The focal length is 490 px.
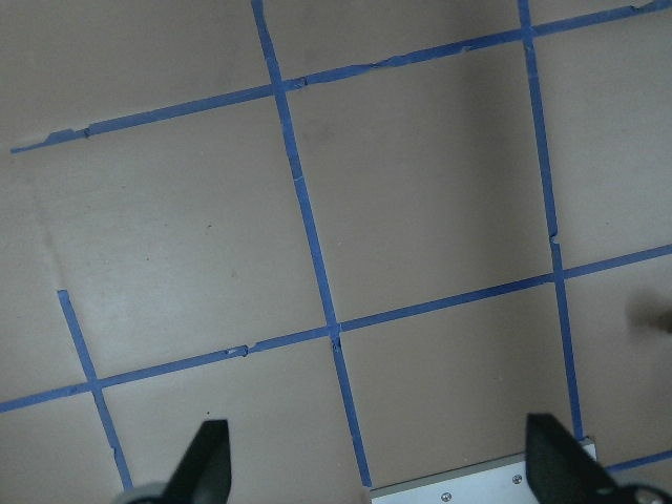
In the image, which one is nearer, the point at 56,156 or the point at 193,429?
the point at 56,156

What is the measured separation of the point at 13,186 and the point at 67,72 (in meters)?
0.117

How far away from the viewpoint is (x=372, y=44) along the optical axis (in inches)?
17.71

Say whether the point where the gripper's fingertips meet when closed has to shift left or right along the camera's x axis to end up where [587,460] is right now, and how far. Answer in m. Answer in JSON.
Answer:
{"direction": "right", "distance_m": 0.048}

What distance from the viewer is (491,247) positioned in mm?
496

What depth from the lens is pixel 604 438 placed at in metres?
0.549

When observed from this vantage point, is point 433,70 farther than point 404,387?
No

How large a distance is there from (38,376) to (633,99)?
0.652 meters

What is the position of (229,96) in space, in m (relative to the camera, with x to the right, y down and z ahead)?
(-0.100, -0.144, 0.450)

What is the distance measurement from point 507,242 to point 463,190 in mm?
71

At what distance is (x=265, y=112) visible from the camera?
455mm

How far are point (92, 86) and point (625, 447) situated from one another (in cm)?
67.3

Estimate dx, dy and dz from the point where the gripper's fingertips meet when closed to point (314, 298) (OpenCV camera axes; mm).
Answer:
(-36, -11, 333)

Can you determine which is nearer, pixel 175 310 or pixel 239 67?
pixel 239 67

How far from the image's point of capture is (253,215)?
473 mm

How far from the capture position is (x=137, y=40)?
43.5 cm

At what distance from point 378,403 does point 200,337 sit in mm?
199

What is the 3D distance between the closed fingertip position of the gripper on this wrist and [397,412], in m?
0.385

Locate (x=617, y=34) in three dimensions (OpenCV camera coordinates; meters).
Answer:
(0.267, -0.208, 0.463)

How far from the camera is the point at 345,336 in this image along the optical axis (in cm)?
50.4

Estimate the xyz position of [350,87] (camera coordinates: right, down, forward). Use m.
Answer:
(0.011, -0.154, 0.456)

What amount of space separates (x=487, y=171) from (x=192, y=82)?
0.292 meters

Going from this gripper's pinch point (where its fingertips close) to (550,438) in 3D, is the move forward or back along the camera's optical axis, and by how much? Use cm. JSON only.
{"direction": "back", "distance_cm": 3.2}

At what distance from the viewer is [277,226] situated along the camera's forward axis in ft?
1.564

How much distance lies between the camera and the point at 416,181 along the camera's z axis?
477mm
